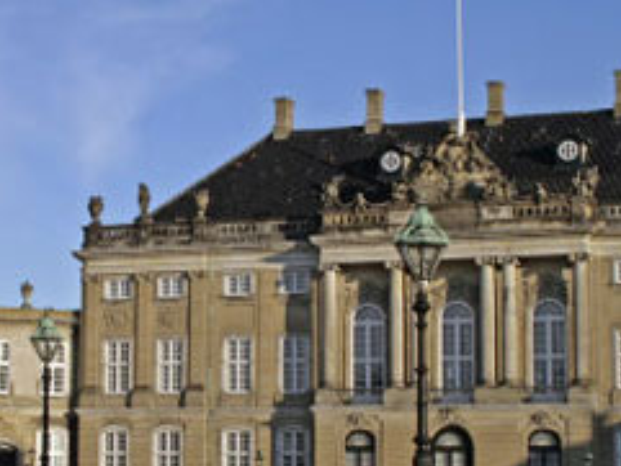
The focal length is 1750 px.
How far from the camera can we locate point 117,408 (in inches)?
2889

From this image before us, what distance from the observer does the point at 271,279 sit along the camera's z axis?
2832 inches

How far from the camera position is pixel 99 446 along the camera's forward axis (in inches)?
2901

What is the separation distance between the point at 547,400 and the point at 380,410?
650cm

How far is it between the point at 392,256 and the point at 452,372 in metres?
5.10

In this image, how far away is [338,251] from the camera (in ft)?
229

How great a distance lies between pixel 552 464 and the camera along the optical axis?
66.3m

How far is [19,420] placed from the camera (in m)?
78.4

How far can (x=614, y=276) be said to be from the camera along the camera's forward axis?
67.3 m

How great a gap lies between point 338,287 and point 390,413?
218 inches

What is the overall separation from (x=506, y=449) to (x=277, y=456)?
9.85 meters

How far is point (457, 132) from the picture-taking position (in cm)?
7022

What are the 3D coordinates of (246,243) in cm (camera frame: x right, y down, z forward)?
(-266, 43, 7205)

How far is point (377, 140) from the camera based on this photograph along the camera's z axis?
75.4 meters

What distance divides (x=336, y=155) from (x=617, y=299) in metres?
14.6

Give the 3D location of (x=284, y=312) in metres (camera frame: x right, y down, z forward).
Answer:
(-1.06, 3.28, 71.70)

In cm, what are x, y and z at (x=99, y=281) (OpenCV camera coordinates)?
(-903, 210, 7436)

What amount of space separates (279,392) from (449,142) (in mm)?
12298
